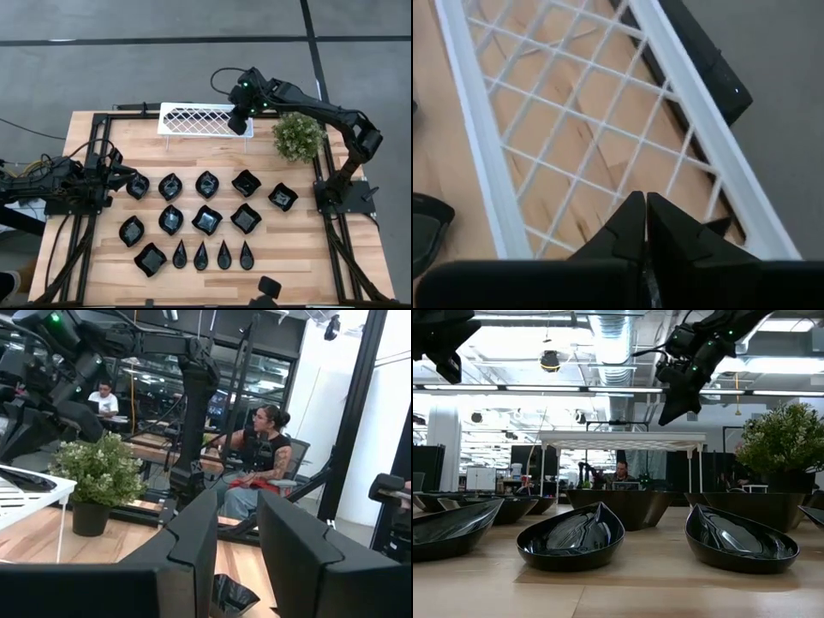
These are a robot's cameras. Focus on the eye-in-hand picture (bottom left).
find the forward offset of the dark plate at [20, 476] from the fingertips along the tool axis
11.5 in.
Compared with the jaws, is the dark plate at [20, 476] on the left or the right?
Left.
